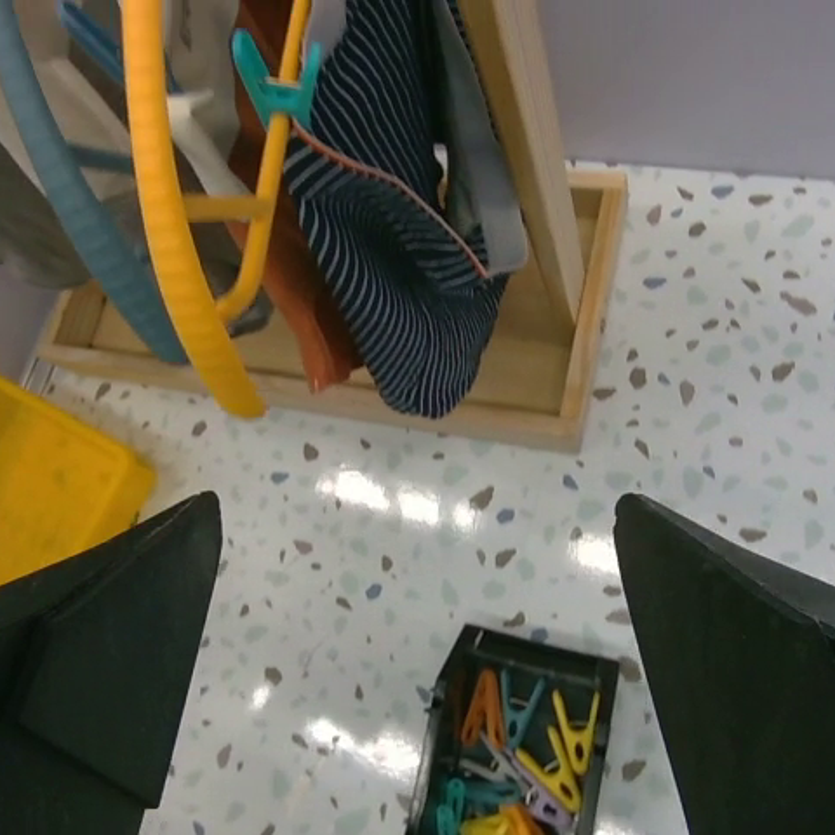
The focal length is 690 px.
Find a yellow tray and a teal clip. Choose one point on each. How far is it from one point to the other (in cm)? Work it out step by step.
Yellow tray: pixel (20, 486), depth ≈ 74.4 cm
Teal clip: pixel (275, 96), depth ≈ 23.2 cm
Gap across the image ≈ 42.9 cm
Depth gap = 74.4 − 23.2 = 51.2 cm
Distance = √(gap across the image² + depth gap²) = √(42.9² + 51.2²) = 66.8 cm
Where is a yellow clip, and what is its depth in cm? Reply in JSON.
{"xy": [561, 781], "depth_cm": 49.8}
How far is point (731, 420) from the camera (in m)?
0.548
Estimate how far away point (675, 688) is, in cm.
11.4
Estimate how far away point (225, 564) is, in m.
0.646
